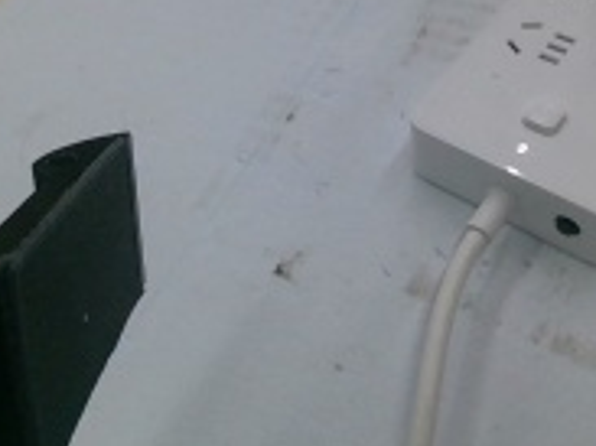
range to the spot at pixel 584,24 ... 11 in.
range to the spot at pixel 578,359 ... 9 in.
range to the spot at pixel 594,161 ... 9 in.
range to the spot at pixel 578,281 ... 9 in.
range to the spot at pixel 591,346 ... 9 in.
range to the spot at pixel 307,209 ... 11 in.
